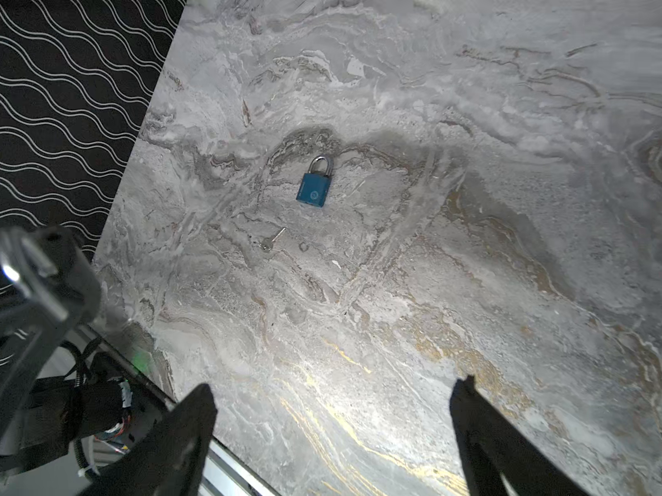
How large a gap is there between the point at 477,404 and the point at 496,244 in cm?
21.5

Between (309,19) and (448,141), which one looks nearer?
(448,141)

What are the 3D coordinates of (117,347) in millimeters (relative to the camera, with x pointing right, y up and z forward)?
(-358, -156, 472)

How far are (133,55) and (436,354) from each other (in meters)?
0.782

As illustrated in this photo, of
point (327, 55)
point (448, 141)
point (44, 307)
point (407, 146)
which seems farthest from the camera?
point (327, 55)

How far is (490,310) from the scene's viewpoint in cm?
25.2

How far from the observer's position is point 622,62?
0.788ft

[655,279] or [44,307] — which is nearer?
[44,307]

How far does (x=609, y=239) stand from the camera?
22.4cm

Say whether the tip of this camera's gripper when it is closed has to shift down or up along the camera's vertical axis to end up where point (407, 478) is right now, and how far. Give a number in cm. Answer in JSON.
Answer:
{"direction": "down", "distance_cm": 14.8}

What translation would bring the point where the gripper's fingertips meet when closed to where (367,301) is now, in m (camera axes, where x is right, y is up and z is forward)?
(0.039, -0.006, 0.207)

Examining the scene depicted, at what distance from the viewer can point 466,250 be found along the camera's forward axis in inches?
10.57

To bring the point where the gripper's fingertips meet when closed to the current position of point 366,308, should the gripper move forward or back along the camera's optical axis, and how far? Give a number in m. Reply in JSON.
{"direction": "forward", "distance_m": 0.205}

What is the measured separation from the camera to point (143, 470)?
6.3 centimetres

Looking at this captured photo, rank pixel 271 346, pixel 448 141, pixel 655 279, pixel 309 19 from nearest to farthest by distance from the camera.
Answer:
pixel 655 279
pixel 448 141
pixel 271 346
pixel 309 19

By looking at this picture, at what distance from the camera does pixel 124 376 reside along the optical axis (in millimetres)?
434

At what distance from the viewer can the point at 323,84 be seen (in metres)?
0.382

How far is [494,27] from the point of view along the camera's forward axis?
294mm

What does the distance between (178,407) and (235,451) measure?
325 mm

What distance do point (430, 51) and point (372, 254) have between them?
0.236m

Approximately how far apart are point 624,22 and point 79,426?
0.723 metres

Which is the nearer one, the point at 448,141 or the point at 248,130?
the point at 448,141

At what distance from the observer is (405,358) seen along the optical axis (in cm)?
27.6

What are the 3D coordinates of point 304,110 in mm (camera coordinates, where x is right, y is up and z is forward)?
(-38, 183, 389)

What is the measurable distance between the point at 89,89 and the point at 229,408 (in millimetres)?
622

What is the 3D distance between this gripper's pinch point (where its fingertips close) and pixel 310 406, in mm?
243

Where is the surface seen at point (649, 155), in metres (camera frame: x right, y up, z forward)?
(0.259, 0.071, 0.222)
